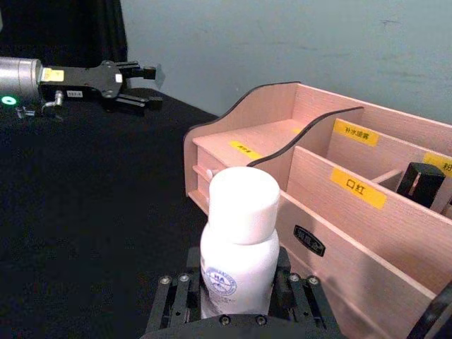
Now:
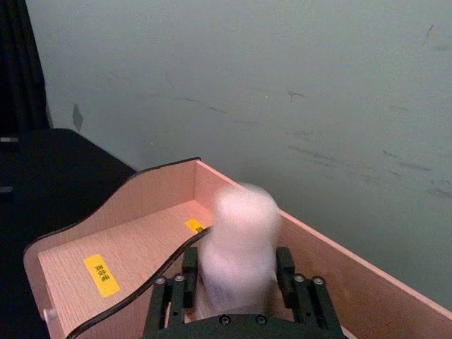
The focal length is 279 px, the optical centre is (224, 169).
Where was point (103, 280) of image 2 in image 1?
[247, 152]
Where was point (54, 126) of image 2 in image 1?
[132, 86]
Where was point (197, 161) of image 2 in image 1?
[298, 84]
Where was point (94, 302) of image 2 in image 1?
[247, 161]
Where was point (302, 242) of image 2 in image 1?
[401, 127]
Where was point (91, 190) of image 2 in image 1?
[186, 128]
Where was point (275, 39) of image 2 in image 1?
out of view
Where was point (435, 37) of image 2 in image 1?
out of view
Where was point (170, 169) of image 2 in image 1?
[279, 88]
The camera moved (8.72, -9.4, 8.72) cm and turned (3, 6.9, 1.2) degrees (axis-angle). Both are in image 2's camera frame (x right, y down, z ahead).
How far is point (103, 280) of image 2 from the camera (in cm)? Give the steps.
In image 1: (247, 152)
Lens distortion: small
Without the rotation = (247, 152) rotated by (-3, -6.9, -1.2) degrees = (213, 167)
Disparity in y = 167 - 280 = -113 px
Pixels from centre = 167 - 169 = -2 px
Depth = (focal length × move down - pixels from centre × move ahead) / disparity = (279 × (-9.4) - (-2) × 8.72) / (-113) = (-2622.6 - (-17.44)) / (-113) = -2605.16 / (-113) = 23.1 cm
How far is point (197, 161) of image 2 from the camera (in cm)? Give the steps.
In image 1: (298, 84)
Lens distortion: small
Without the rotation = (298, 84) rotated by (-3, -6.9, -1.2) degrees = (261, 100)
Disparity in x = 261 - 197 = 64 px
Pixels from centre = 261 - 224 = 37 px
Depth = (focal length × move right - pixels from centre × move ahead) / disparity = (279 × 8.72 - 37 × 8.72) / 64 = (2432.88 - 322.64) / 64 = 2110.24 / 64 = 33.0 cm
